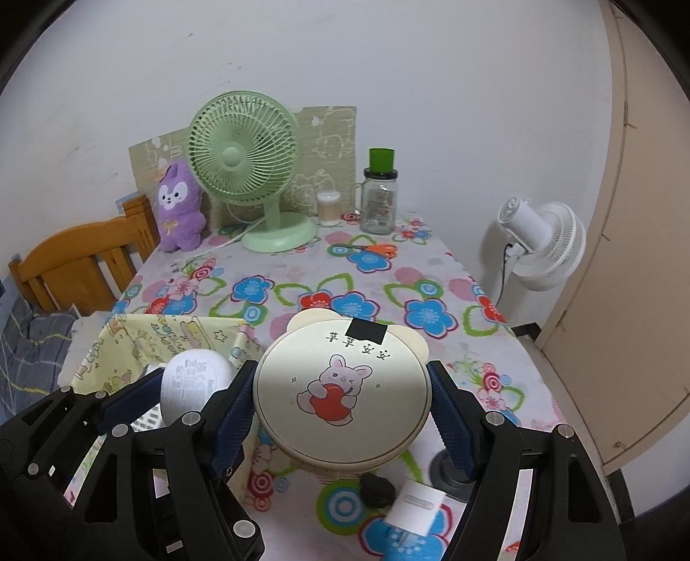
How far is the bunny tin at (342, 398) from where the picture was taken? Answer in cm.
9.6 centimetres.
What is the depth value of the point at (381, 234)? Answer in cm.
57.0 centimetres.
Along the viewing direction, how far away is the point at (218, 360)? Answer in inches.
4.9 inches.
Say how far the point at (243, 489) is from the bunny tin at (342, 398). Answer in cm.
18.4 centimetres.
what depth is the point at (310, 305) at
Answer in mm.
395 millimetres.
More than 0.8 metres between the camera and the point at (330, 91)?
No.
